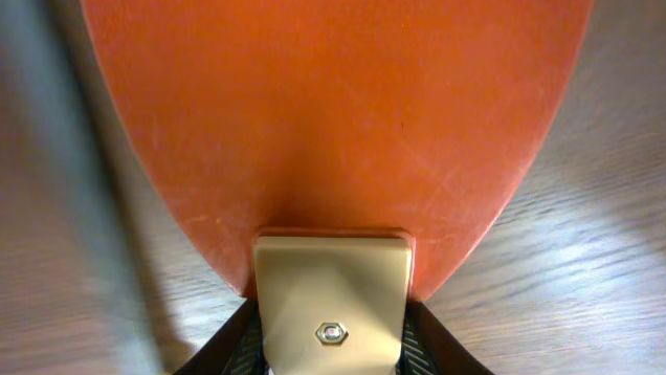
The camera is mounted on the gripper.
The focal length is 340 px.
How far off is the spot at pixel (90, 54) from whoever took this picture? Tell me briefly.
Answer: In camera coordinates, the spot at pixel (90, 54) has a depth of 0.117m.
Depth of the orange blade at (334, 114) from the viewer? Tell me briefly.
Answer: Along the camera's viewing axis, the orange blade at (334, 114) is 0.077m out.
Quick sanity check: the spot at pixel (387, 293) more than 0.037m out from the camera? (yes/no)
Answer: yes
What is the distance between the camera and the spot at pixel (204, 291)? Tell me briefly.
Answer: In camera coordinates, the spot at pixel (204, 291) has a depth of 0.148m.
